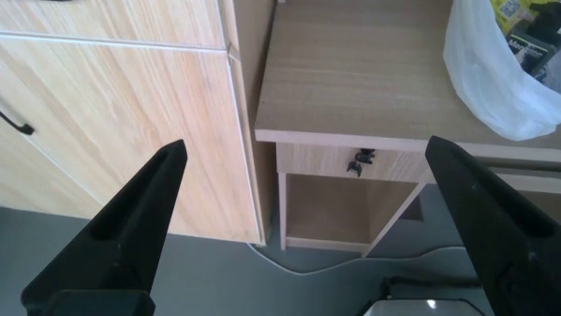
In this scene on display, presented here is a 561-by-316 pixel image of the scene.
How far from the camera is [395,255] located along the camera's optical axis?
40.71 inches

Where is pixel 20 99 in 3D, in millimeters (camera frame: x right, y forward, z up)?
(-417, 494, 93)

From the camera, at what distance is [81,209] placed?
2.981 ft

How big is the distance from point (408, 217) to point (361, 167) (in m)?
0.692

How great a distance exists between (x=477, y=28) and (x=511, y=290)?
435mm

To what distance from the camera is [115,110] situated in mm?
486

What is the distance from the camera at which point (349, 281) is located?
989 mm

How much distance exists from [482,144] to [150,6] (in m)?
0.446

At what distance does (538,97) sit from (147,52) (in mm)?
463

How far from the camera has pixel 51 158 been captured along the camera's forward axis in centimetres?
65.3

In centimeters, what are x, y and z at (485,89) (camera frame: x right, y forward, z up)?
(26.2, 40.5, 8.7)

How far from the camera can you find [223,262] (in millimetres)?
1027

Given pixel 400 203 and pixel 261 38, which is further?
pixel 400 203

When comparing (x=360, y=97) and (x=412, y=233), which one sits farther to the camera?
(x=412, y=233)

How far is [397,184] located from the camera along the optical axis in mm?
728

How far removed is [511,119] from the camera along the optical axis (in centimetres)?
39.4

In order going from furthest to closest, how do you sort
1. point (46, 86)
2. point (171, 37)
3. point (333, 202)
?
point (333, 202) → point (46, 86) → point (171, 37)

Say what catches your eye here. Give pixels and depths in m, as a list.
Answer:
- floor [165,279]: 0.998 m
